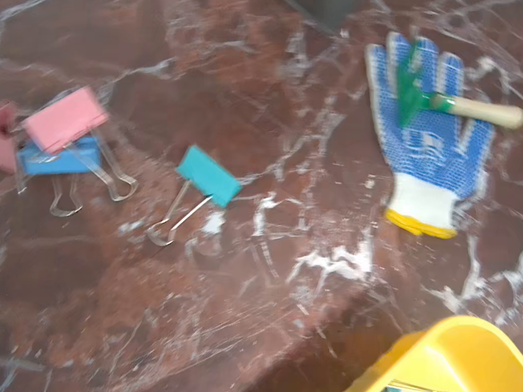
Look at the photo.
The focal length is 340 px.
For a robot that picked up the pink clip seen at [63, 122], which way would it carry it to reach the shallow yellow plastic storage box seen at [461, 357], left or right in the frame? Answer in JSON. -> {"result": "right"}
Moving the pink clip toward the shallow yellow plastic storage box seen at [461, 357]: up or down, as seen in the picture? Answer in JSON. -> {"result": "down"}
